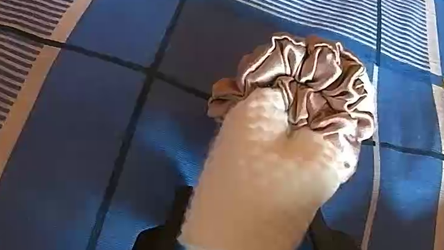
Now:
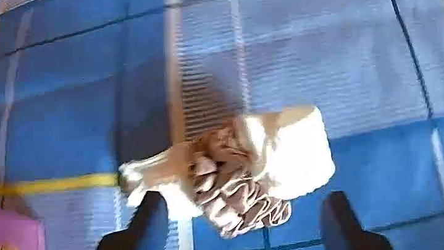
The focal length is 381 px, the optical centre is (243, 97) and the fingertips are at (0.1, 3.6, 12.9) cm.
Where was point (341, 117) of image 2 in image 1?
[291, 4]
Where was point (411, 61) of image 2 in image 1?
[375, 3]
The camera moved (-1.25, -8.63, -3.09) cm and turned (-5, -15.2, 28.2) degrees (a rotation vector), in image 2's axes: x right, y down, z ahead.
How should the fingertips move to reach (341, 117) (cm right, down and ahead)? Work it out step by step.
Same point in image 1: (291, 4)
Lens distortion: small
With the camera's turn undone = (291, 4) rotated by (5, 15.2, -28.2) degrees = (334, -76)
Disparity in y = -76 - 117 = -193 px
Pixels from centre = -76 - 97 = -173 px
Depth = (focal length * move down - pixels from centre * move ahead) / disparity = (381 * (-8.63) - (-173) * (-3.09)) / (-193) = (-3288.03 - 534.57) / (-193) = -3822.6 / (-193) = 19.8 cm
Right of the camera = (x - centre x) * depth / focal length = (341 - 243) * 19.8 / 381 = 5.1 cm
Down from the camera = (y - centre y) * depth / focal length = (117 - 97) * 19.8 / 381 = 1.0 cm
Offset = (right, down, depth) - fingertips = (5.1, 1.0, 19.8) - (0.1, 3.6, 12.9) = (5.0, -2.6, 6.9) cm
Is that point where the fingertips would close? no
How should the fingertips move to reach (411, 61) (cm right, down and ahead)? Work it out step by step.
Same point in image 1: (375, 3)
Lens distortion: large, but it has little effect on this depth
With the camera's turn undone = (375, 3) rotated by (5, 15.2, -28.2) degrees = (422, -133)
Disparity in y = -133 - 61 = -194 px
Pixels from centre = -133 - 97 = -230 px
Depth = (focal length * move down - pixels from centre * move ahead) / disparity = (381 * (-8.63) - (-230) * (-3.09)) / (-194) = (-3288.03 - 710.7) / (-194) = -3998.73 / (-194) = 20.6 cm
Right of the camera ≈ 9.8 cm
Down from the camera ≈ -2.1 cm
Offset = (right, down, depth) - fingertips = (9.8, -2.1, 20.6) - (0.1, 3.6, 12.9) = (9.7, -5.7, 7.7) cm
Is that point where the fingertips would close? no
